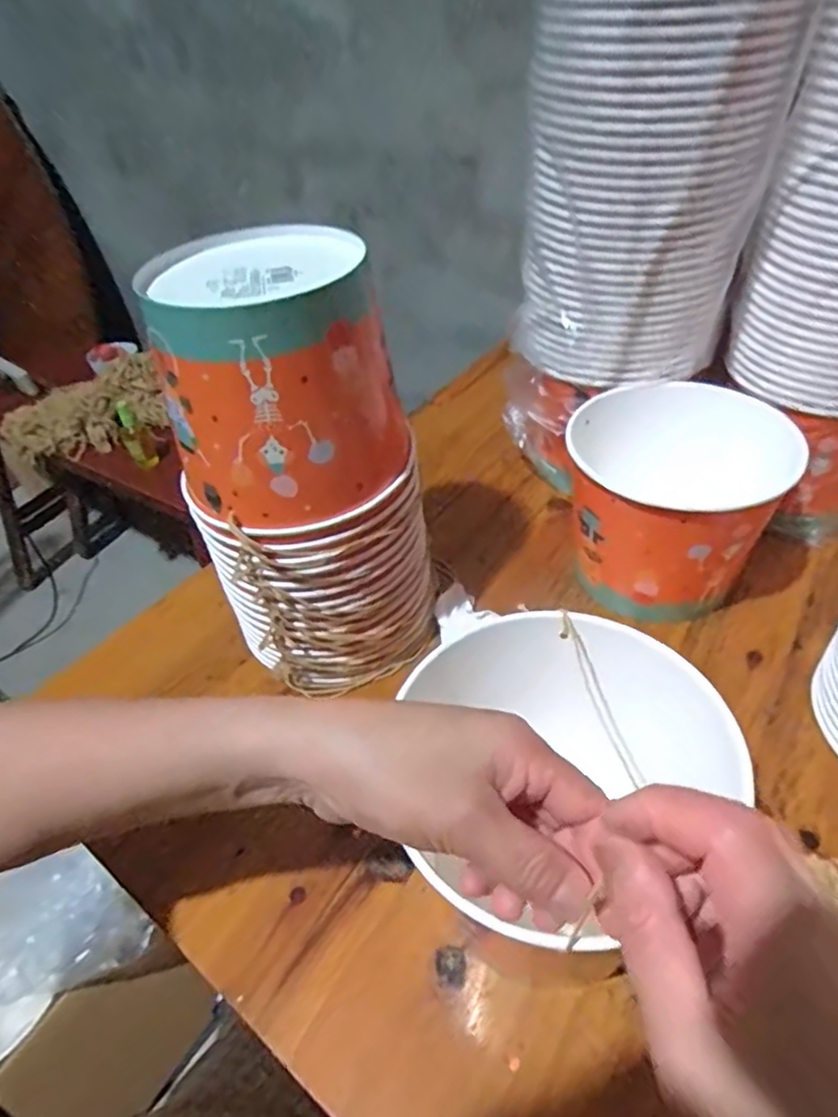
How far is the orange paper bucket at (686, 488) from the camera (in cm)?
51.1
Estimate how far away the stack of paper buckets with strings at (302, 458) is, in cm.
44.5
